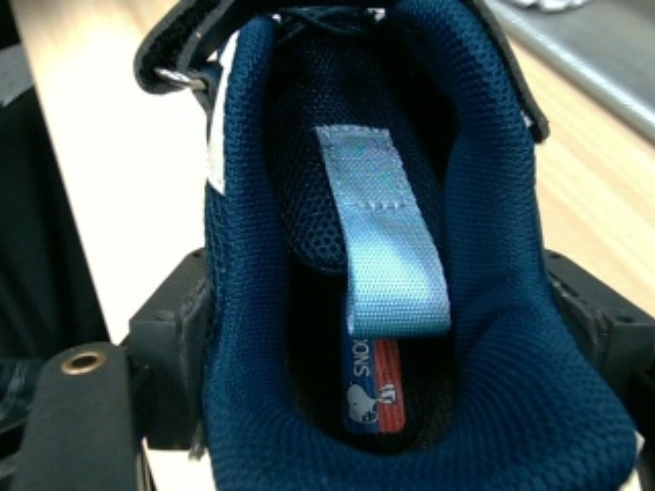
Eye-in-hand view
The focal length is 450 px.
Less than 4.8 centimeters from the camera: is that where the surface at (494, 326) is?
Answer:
no
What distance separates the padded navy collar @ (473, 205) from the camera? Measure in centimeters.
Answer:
8
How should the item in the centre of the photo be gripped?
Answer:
Gently, without crushing its sides.
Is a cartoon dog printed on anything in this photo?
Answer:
Yes, a cartoon dog is printed.
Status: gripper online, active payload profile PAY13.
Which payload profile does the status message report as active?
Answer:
The active payload profile is PAY13.
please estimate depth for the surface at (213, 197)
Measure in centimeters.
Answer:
7
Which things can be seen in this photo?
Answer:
A navy shoe with a light blue fabric loop, black gripper parts and a pale wooden surface are visible.
